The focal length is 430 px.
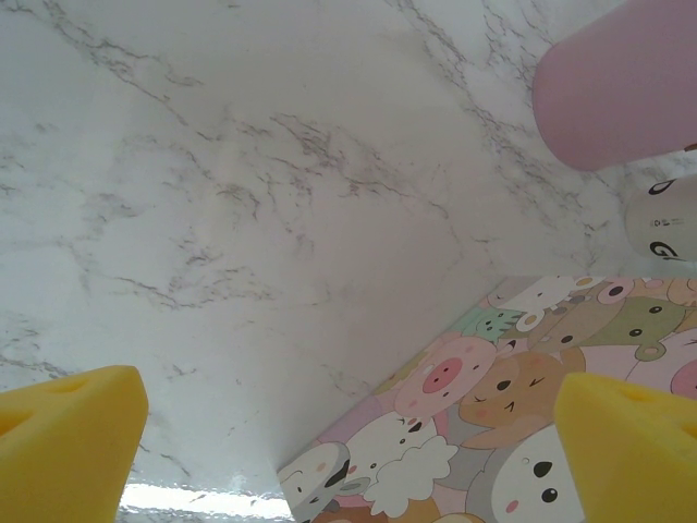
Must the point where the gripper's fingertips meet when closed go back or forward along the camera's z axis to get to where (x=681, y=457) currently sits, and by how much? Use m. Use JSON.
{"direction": "back", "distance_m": 0.034}

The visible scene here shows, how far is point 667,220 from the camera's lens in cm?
32.5

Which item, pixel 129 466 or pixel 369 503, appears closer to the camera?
pixel 129 466

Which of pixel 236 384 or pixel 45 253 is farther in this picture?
pixel 236 384

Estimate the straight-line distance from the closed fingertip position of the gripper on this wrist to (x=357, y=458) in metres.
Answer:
0.145

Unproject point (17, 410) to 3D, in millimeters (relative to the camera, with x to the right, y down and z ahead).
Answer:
(-55, 25, 71)

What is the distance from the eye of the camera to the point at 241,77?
24.4 cm

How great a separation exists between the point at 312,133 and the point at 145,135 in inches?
3.67

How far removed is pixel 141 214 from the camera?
0.736 ft

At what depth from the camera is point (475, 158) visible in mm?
303

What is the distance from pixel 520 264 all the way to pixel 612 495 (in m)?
0.257

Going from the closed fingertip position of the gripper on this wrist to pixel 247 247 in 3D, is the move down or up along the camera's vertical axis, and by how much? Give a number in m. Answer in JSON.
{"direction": "up", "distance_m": 0.037}

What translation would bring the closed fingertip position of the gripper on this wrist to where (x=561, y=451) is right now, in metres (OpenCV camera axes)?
(0.079, 0.041, 0.061)

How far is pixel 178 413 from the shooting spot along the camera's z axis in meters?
0.229

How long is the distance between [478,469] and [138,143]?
0.226m

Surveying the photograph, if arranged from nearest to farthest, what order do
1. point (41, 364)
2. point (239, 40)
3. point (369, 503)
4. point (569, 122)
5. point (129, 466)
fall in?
point (129, 466)
point (369, 503)
point (41, 364)
point (239, 40)
point (569, 122)

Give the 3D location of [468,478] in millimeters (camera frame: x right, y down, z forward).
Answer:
(49, 87, 169)

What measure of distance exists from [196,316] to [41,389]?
157mm

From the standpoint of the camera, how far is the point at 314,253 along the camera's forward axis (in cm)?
25.9

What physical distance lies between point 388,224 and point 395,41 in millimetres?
122

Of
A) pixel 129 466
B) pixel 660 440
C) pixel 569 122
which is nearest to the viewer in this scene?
pixel 660 440

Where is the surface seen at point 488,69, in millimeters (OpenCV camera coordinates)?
(104, -140, 308)

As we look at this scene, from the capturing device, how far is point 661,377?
0.161 metres

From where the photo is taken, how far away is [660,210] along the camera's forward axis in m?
0.329

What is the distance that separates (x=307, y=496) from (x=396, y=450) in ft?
0.173

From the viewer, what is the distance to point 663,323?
0.185 meters

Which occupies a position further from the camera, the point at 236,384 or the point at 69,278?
the point at 236,384
